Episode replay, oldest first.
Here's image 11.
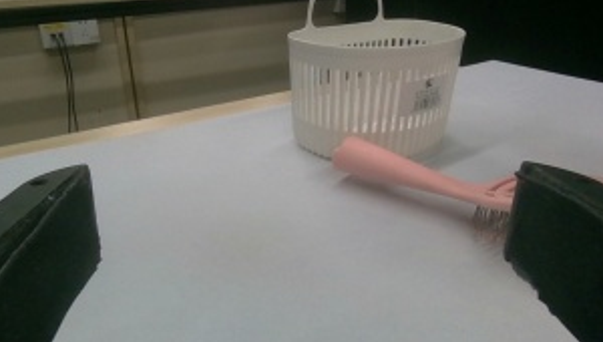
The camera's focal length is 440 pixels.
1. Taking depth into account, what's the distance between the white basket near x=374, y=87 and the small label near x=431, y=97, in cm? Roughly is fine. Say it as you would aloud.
Five centimetres.
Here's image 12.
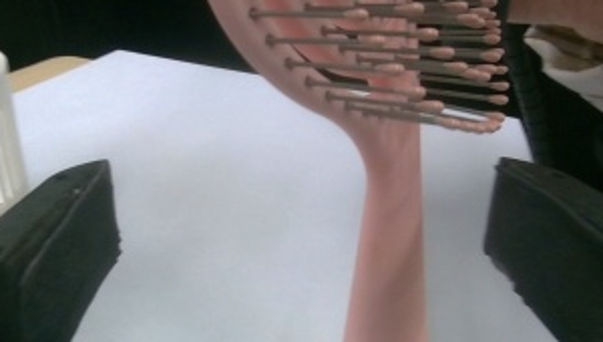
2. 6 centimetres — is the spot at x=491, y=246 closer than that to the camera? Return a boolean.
False
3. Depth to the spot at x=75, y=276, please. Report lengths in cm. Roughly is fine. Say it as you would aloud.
Seven centimetres.
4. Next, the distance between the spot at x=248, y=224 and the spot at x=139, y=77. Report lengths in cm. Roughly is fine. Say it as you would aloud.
Twenty-eight centimetres.
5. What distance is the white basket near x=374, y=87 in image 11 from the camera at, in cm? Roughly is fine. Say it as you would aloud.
Thirty-four centimetres.
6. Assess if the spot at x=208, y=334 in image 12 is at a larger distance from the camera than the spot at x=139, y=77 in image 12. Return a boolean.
False
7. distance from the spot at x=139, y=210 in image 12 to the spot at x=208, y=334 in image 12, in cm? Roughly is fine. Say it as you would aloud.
Eleven centimetres.
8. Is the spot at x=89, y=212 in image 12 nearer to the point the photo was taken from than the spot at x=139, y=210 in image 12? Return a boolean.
True
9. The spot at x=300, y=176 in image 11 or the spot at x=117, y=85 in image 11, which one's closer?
The spot at x=300, y=176 in image 11.
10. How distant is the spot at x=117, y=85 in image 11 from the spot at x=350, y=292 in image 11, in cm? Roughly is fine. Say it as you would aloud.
One hundred thirty-nine centimetres.
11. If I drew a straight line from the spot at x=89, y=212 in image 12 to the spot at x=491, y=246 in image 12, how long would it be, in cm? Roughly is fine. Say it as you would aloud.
Eight centimetres.
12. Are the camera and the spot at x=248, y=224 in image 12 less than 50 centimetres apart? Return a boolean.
True
